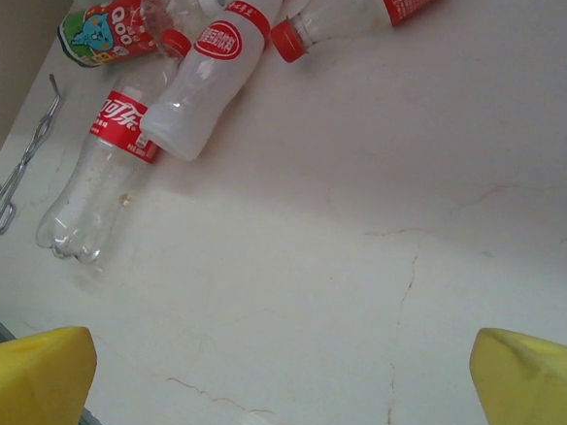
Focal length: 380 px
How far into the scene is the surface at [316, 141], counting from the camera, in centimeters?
The depth is 29.5cm.
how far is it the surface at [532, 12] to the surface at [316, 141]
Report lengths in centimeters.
About 16.0cm, straight-line.
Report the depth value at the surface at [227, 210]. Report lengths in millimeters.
Somewhere near 319mm.
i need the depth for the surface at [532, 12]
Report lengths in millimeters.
Somewhere near 243mm.
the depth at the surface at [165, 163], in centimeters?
37.8cm from the camera.
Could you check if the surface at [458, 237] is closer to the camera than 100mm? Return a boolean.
false
